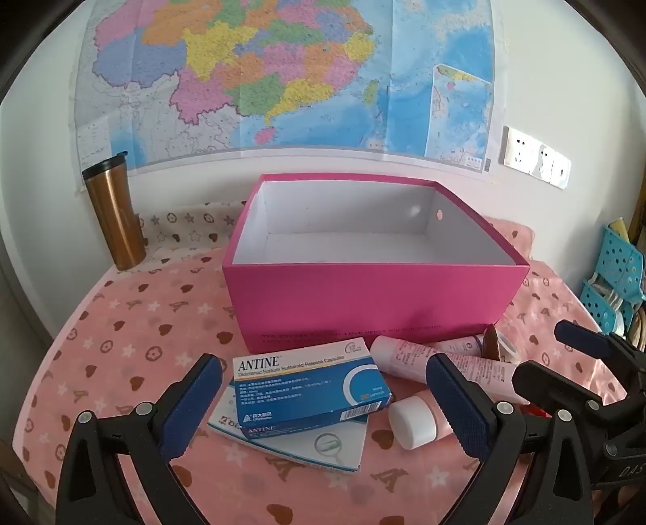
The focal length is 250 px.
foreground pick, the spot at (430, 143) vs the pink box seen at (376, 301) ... The pink box seen at (376, 301)
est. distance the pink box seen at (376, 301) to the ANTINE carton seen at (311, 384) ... 84 mm
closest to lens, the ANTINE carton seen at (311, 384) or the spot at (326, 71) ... The ANTINE carton seen at (311, 384)
